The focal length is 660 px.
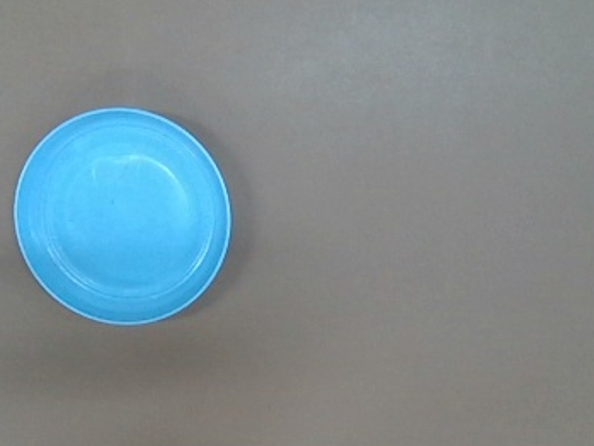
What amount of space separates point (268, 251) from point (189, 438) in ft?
0.68

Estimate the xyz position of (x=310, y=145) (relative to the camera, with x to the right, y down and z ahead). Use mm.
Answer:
(11, -70, 613)

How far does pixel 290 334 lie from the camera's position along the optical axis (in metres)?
0.64

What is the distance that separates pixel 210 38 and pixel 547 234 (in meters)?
0.36

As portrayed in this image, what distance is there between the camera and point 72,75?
1.957ft

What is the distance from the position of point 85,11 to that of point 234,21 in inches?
5.22

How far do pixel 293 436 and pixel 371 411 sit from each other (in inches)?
3.24

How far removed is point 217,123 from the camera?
60.7cm

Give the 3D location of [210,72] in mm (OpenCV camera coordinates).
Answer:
(-79, -134, 601)

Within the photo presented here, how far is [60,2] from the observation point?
588mm

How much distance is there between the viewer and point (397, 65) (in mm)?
607

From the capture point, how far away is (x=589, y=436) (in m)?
0.66

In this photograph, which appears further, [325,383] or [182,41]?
[325,383]

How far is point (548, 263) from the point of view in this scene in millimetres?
635

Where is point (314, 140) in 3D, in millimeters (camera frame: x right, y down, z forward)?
(14, -74, 612)

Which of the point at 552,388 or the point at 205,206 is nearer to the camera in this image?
the point at 205,206

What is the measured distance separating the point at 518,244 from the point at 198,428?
1.169ft

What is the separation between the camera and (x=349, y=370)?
0.64 m

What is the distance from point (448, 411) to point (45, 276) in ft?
1.35

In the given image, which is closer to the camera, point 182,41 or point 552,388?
point 182,41

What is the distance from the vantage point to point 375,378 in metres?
0.64
